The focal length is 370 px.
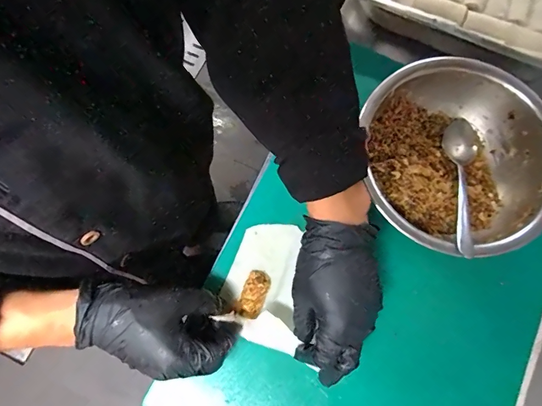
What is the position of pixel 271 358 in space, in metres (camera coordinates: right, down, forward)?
(0.000, 0.160, 0.382)

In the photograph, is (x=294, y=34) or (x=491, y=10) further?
(x=491, y=10)

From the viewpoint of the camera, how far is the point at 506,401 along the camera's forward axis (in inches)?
15.39

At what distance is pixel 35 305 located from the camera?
30.2 cm

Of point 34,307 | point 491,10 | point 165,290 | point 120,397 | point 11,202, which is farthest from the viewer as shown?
point 120,397

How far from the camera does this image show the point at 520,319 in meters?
0.41

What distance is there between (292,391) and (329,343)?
107mm

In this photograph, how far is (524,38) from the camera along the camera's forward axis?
0.49 metres

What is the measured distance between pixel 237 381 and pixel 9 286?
0.22m

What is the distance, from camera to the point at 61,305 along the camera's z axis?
0.31 m

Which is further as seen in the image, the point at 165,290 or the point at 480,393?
the point at 480,393

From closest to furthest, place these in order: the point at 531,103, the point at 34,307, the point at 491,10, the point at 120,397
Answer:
the point at 34,307 → the point at 531,103 → the point at 491,10 → the point at 120,397

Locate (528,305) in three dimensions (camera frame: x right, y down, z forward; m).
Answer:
(0.299, 0.119, 0.419)

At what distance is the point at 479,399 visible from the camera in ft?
1.29

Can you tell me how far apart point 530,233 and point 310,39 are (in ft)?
0.88

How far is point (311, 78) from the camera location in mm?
331

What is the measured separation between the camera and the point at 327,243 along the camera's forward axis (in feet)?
1.02

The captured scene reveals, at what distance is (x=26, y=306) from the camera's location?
30.0 cm

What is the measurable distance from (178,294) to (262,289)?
0.301 feet

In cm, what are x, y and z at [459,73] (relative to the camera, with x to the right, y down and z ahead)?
(21.1, -14.4, 40.8)

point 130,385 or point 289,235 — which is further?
point 130,385

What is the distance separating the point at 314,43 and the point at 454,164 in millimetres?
217

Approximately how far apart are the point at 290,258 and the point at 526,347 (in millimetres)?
282
